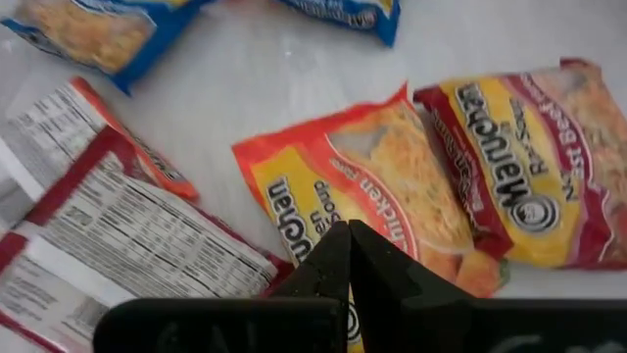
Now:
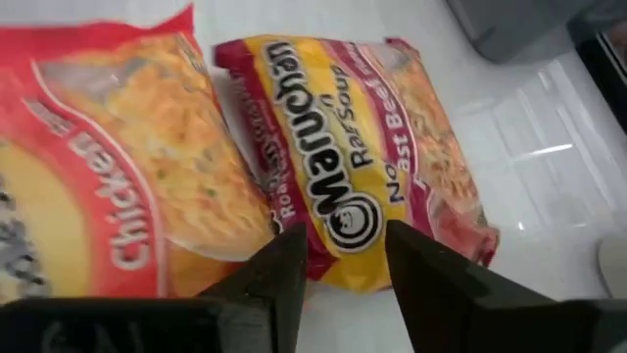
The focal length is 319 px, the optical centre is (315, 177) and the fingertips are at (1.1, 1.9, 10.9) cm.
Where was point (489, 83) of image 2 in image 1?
out of view
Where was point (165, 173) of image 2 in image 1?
[409, 199]
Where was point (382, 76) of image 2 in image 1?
[556, 100]
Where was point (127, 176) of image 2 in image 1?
[389, 201]
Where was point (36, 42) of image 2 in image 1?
[326, 124]
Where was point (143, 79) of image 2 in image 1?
[388, 140]
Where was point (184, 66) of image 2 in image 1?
[410, 126]
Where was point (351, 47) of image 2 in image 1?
[526, 79]
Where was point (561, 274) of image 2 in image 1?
out of view
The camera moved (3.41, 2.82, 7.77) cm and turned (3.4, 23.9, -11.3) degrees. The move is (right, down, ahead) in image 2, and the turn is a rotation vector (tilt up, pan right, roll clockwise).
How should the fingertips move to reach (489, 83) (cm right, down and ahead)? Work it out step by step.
Same point in image 1: out of view, so can't triangulate
Estimated depth ≈ 23.4 cm
Right of the camera = (x − centre x) × depth / focal length = (489 − 315) × 23.4 / 319 = 12.8 cm
Down from the camera = (y − centre y) × depth / focal length = (83 − 177) × 23.4 / 319 = -6.9 cm
From the fingertips = (right, down, depth) − fingertips = (12.8, -6.9, 23.4) − (1.1, 1.9, 10.9) = (11.7, -8.8, 12.5) cm
Between the fingers? no
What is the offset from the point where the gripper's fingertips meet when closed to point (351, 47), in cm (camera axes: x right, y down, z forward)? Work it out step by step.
Same point in image 1: (526, 79)
Lens distortion: small
Without the rotation = (526, 79) rotated by (-3.4, -23.9, 11.3) degrees = (378, 137)
Parallax in y = 137 − 47 = 90 px
Pixels from centre = 137 − 177 = -40 px
Depth = (focal length × move down − pixels from centre × move ahead) / parallax = (319 × 2.82 − (-40) × 7.77) / 90 = (899.58 − (-310.8)) / 90 = 1210.38 / 90 = 13.4 cm
Right of the camera = (x − centre x) × depth / focal length = (351 − 315) × 13.4 / 319 = 1.5 cm
Down from the camera = (y − centre y) × depth / focal length = (47 − 177) × 13.4 / 319 = -5.5 cm
From the fingertips = (right, down, depth) − fingertips = (1.5, -5.5, 13.4) − (1.1, 1.9, 10.9) = (0.4, -7.4, 2.5) cm
Between the fingers? no
